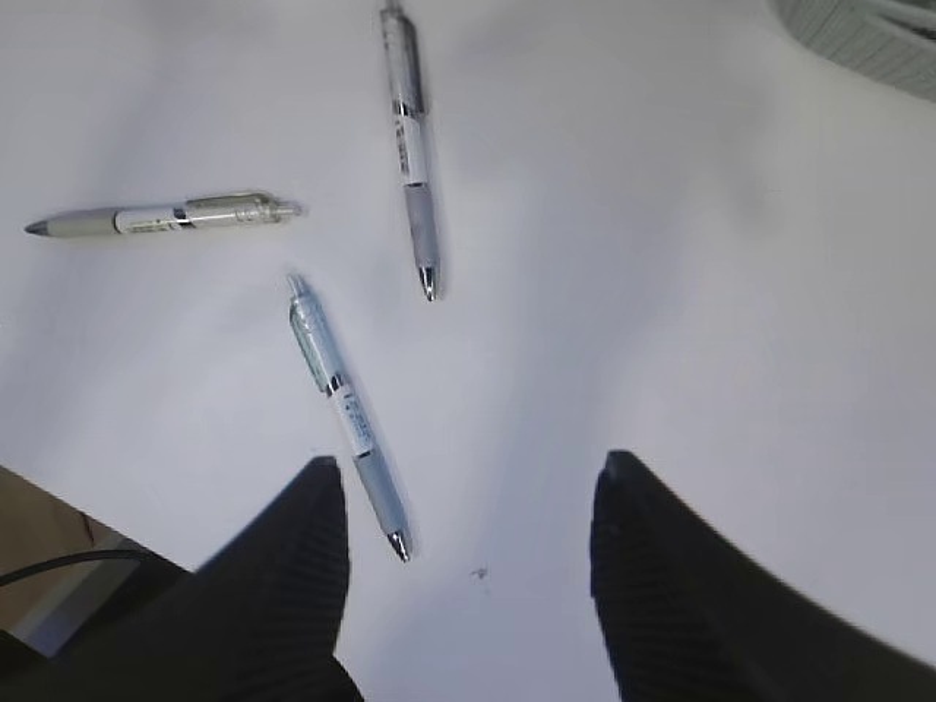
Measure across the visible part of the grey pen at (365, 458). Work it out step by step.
Actual size ≈ 14.9 cm
Edges: (289, 277), (408, 559)
Size in pixels = sqrt((408 - 289)^2 + (559 - 277)^2) = 306 px
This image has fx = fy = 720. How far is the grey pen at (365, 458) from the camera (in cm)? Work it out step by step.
Distance from the camera = focal length * actual size / size in pixels = 720 * 14.9 / 306 = 35.1 cm
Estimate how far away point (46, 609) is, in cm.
72.7
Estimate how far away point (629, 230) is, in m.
0.329
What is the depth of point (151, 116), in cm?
37.3
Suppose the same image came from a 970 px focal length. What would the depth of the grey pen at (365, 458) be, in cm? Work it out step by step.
Distance from the camera = focal length * actual size / size in pixels = 970 * 14.9 / 306 = 47.2 cm
